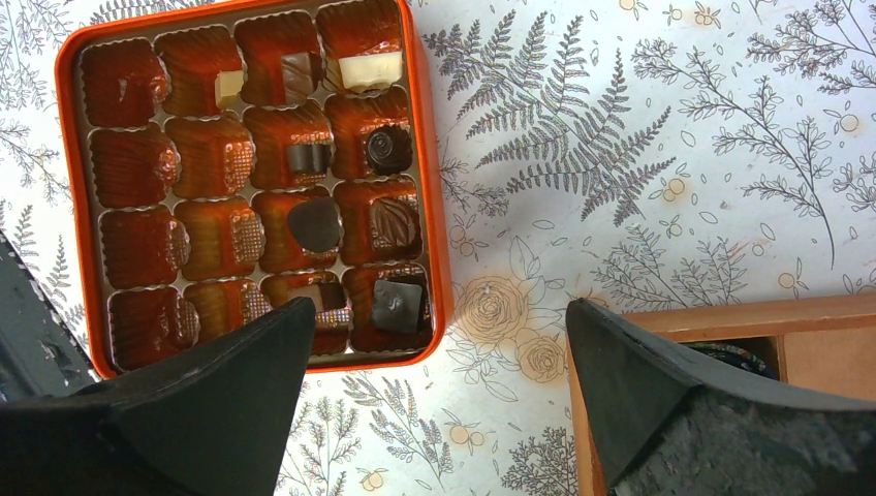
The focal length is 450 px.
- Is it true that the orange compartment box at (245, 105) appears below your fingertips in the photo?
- No.
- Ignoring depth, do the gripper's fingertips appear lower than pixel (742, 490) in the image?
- No.
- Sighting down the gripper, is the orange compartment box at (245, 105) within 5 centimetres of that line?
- no
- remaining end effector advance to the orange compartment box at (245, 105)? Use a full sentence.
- To be level with the orange compartment box at (245, 105), the gripper must still advance 4.7 inches.
